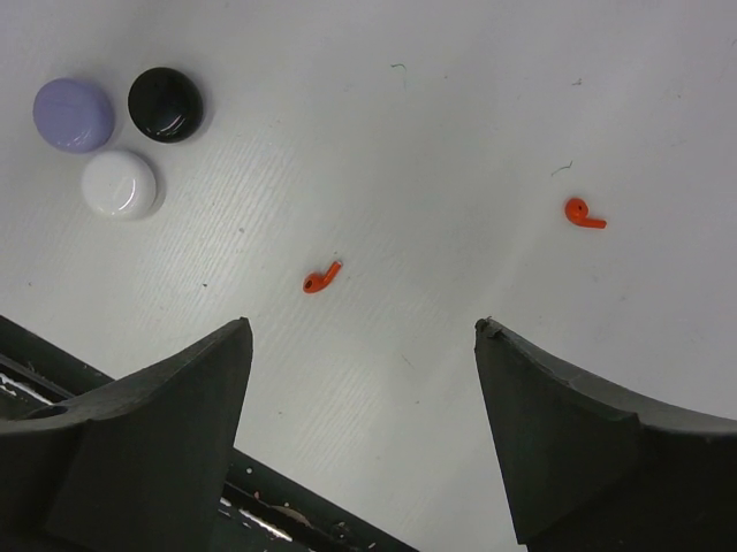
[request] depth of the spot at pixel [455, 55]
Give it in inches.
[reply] 12.1 inches
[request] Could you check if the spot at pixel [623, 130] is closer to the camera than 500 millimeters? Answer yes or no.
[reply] Yes
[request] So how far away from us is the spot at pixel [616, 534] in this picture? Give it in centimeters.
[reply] 7.1 centimeters
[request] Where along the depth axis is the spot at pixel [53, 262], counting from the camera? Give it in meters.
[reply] 0.330 meters
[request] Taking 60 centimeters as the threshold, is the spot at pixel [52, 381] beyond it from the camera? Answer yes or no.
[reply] No
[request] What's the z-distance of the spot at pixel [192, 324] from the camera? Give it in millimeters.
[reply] 335 millimeters
